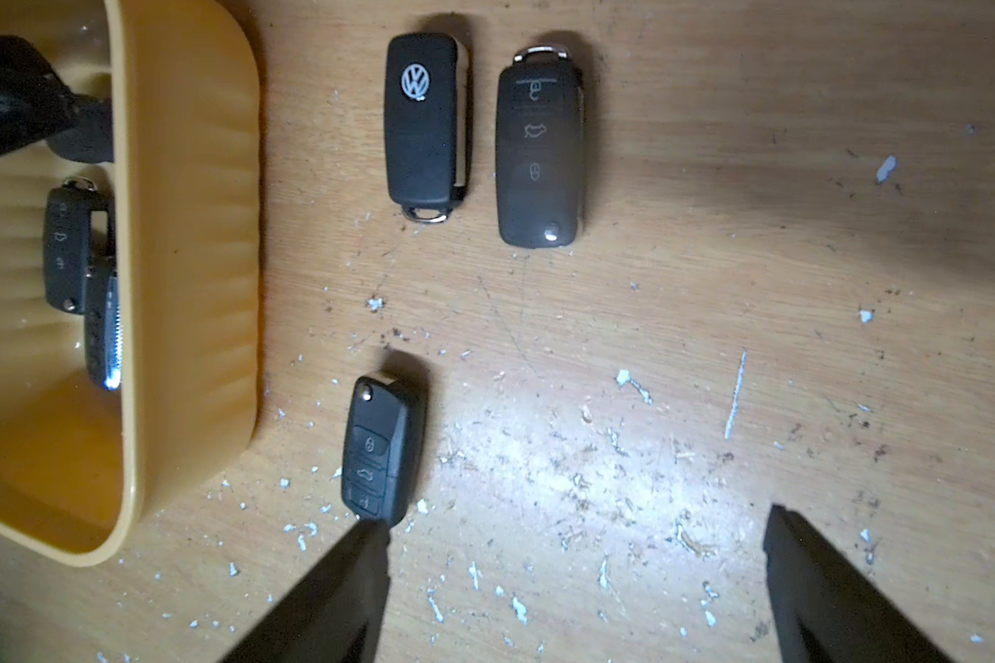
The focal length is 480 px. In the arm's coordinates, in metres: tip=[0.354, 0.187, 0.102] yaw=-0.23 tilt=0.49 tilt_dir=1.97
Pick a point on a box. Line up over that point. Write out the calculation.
Box: at (186, 217)
Spot straight below the gripper: (639, 392)
Error right in the picture ≈ -0.179 m
Error up in the picture ≈ 0.062 m
Picture right, in the arm's axes = (cos(yaw), sin(yaw)) = (cos(-0.23), sin(-0.23)) = (0.974, -0.228)
Picture up, in the arm's axes = (-sin(yaw), cos(yaw)) = (0.228, 0.974)
Move = error right × picture right + error up × picture up = -0.179 × (0.974, -0.228) + 0.062 × (0.228, 0.974) = (-0.160, 0.101) m
Goal = tip + move = (0.354, 0.187) + (-0.160, 0.101) = (0.194, 0.288) m
Length of the move = √((-0.160)² + 0.101²) = 0.189 m
Already lined up (within 0.02 m)? 0.189 ≥ 0.02, so no
